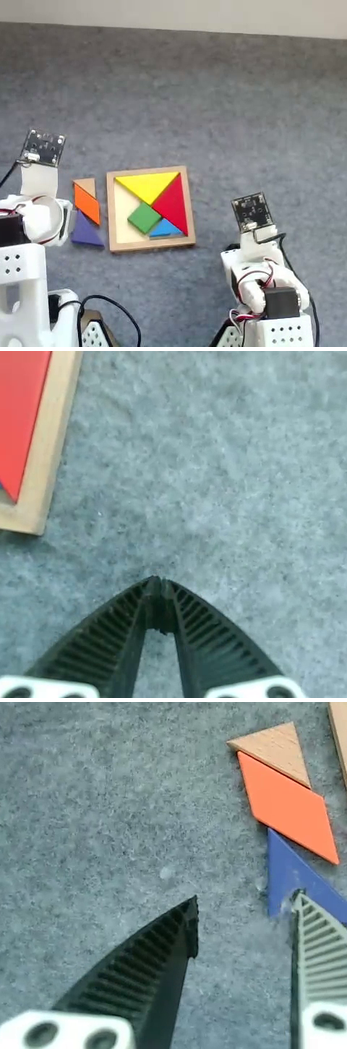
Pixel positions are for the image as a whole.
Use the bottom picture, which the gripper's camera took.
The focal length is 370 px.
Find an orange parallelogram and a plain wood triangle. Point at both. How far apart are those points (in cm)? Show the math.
Orange parallelogram: pixel (289, 806), depth ≈ 18.4 cm
Plain wood triangle: pixel (278, 749), depth ≈ 18.5 cm
Gap in the image plane ≈ 2.9 cm
Depth gap = 18.5 - 18.4 = 0.1 cm
Straight-line distance = sqrt(gap in the image plane^2 + depth gap^2) = sqrt(2.9^2 + 0.1^2) = 2.9 cm
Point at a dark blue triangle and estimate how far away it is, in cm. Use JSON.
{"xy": [304, 884], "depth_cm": 18.4}
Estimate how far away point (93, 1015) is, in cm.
7.8
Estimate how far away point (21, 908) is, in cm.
21.9
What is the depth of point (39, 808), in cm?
21.6
